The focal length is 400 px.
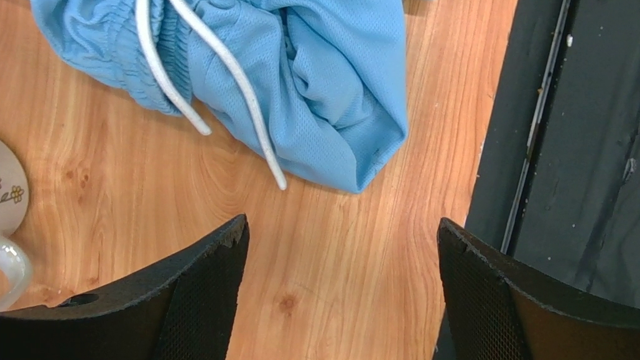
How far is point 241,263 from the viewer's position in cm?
14.4

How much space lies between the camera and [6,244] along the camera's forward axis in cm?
26.8

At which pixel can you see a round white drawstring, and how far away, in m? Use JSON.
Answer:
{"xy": [221, 53], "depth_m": 0.200}

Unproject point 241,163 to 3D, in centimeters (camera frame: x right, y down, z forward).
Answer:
(-5.4, -1.1, 28.2)

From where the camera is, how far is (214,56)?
0.208m

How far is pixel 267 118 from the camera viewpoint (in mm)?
224

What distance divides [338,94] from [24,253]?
0.230m

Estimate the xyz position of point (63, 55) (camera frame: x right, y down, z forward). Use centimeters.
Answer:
(-13.3, -6.5, 21.6)

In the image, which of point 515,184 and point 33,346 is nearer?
point 33,346

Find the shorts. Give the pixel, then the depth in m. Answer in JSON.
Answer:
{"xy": [315, 53], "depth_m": 0.208}

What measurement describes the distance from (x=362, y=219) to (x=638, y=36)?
0.729 feet

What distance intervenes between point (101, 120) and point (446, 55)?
0.237m

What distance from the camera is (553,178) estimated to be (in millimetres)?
274

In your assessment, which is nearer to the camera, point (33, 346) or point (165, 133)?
point (33, 346)

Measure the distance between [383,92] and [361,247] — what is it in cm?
11.5

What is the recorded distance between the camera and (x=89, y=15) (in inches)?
8.19

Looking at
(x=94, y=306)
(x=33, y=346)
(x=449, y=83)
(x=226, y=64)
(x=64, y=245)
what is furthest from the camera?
(x=64, y=245)

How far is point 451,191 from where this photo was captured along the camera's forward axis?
28.0 centimetres

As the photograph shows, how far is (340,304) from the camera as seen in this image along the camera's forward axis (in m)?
0.297
